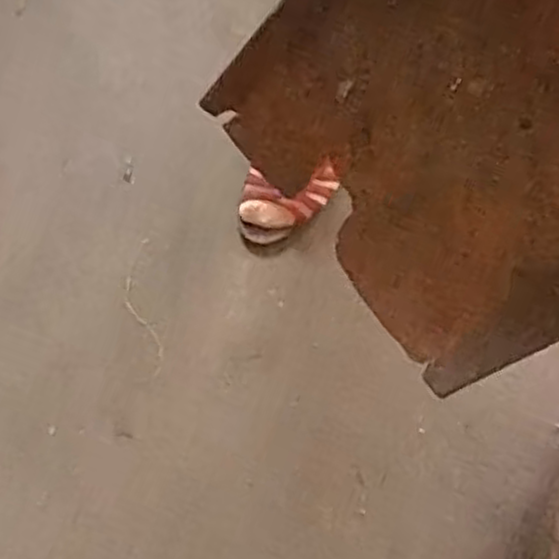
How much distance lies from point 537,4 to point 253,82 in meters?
0.188

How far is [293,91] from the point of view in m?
0.515

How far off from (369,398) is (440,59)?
1.252 feet

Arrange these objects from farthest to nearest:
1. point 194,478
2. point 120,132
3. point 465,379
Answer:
1. point 120,132
2. point 194,478
3. point 465,379

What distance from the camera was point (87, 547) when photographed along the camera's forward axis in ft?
2.413

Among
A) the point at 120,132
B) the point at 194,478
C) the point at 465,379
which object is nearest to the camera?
the point at 465,379

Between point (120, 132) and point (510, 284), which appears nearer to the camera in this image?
point (510, 284)

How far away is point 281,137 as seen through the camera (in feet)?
1.731

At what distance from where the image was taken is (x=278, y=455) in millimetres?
778

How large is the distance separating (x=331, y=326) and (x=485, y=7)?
380mm

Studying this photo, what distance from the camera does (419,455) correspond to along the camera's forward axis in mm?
781

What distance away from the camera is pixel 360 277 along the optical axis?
0.526 metres

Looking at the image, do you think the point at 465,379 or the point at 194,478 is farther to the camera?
the point at 194,478

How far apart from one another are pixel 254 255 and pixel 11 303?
0.262 metres

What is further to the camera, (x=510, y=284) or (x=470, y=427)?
(x=470, y=427)

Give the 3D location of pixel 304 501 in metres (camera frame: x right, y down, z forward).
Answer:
(0.024, 0.225, 0.765)

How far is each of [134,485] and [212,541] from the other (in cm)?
9.6

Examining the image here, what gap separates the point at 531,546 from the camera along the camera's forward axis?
741 millimetres

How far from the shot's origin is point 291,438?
784mm

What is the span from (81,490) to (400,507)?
1.056 ft

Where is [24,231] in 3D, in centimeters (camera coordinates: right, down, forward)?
(-27.3, -5.0, 81.4)

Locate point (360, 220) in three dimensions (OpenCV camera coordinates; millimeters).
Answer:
(54, -39, 532)

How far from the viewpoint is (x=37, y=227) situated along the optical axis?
82.0 centimetres
